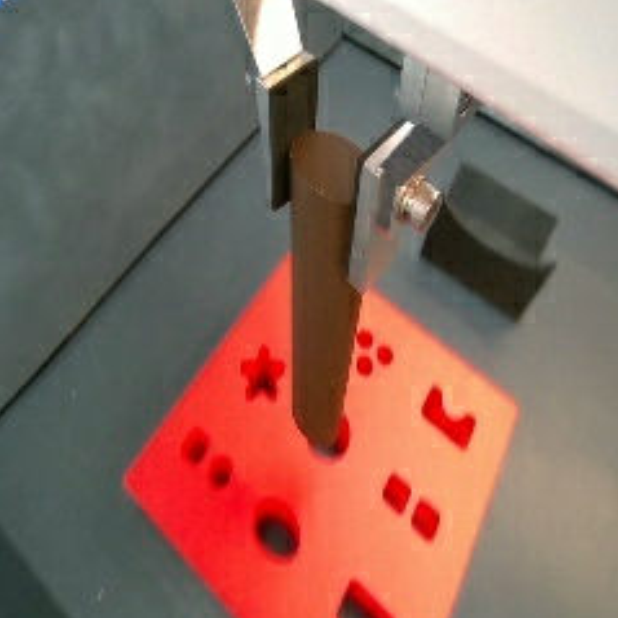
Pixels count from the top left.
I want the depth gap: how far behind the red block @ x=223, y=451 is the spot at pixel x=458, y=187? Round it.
around 0.18 meters

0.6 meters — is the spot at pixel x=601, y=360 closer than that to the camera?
yes

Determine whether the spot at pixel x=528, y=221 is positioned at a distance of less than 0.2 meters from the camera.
no

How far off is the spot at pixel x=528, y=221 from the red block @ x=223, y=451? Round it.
around 0.39 meters

